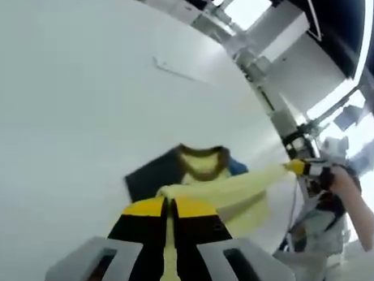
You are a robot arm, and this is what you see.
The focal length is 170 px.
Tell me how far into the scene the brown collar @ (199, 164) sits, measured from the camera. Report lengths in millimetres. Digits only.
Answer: 333
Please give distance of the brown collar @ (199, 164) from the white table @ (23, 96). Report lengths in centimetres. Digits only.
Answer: 33.3
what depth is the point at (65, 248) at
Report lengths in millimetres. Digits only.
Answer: 128
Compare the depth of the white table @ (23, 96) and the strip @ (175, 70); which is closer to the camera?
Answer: white table
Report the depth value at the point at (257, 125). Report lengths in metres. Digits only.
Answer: 0.692
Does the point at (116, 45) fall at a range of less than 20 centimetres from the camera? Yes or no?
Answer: no
